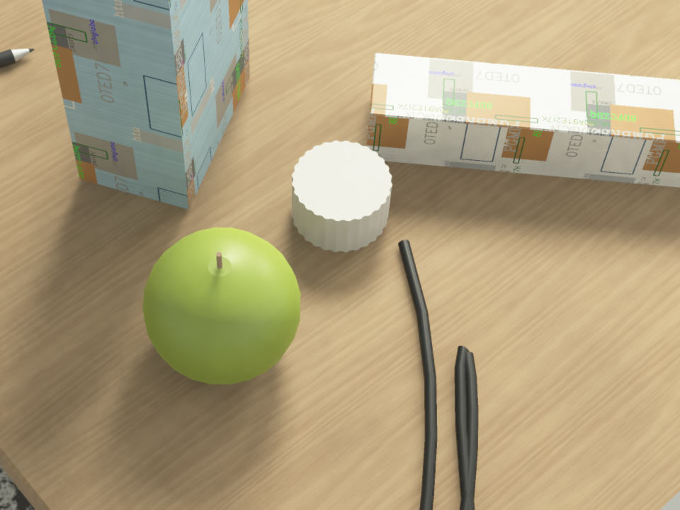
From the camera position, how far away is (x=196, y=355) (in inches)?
23.04

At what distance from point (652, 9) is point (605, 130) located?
142 mm

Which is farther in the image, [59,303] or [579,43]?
[579,43]

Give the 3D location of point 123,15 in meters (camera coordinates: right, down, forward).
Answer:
(-0.096, -0.106, 0.572)

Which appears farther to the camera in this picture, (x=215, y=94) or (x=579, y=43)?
(x=579, y=43)

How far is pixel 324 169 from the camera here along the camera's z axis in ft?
2.194

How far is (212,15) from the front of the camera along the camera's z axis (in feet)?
2.059

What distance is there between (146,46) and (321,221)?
131mm

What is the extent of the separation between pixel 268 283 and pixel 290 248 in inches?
3.48

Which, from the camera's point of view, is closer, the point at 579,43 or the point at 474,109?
the point at 474,109

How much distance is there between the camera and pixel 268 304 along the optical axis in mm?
586

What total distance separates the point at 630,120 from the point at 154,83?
0.252 meters

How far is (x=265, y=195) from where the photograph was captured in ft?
2.274

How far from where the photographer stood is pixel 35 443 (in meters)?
0.609

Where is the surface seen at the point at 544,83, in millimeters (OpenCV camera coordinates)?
(109, -91, 693)

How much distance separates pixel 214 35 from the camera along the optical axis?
0.642 m

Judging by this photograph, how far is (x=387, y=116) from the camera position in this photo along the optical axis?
2.220 feet

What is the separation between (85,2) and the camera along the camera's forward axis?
57.3cm

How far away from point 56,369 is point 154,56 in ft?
0.529

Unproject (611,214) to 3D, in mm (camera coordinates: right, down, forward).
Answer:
(146, -22, 696)

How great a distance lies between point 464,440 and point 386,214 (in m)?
0.130
